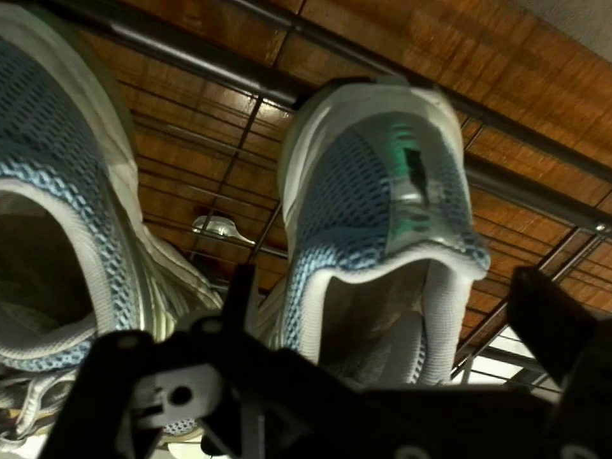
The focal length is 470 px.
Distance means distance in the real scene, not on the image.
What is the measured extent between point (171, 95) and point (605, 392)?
0.519 meters

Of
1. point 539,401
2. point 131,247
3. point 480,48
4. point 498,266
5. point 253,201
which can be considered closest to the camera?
point 539,401

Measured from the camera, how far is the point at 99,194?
0.545ft

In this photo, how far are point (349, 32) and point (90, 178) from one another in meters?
0.432

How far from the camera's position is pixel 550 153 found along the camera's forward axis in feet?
1.547

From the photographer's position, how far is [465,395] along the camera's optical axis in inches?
3.75

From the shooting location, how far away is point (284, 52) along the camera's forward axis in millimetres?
517

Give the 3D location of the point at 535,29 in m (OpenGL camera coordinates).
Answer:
(0.263, 0.231, -0.548)

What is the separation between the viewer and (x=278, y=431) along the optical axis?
0.337 ft

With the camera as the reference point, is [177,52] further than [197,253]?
No

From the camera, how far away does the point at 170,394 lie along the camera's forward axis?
0.113 m

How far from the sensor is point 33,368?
155 mm

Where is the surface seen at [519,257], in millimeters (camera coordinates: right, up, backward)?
(349, -47, -778)

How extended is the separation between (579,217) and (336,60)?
325 mm

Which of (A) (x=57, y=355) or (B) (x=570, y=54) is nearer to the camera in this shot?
(A) (x=57, y=355)

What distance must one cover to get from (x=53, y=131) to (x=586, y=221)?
0.977 ft

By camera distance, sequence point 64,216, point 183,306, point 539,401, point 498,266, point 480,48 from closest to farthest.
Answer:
point 539,401 → point 64,216 → point 183,306 → point 480,48 → point 498,266

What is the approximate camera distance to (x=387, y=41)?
1.755 feet

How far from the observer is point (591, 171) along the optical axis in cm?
49.9

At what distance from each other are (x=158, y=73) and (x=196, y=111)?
5.8 cm

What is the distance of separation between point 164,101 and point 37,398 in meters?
0.432

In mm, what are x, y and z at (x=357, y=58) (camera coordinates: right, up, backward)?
(43, 141, -389)
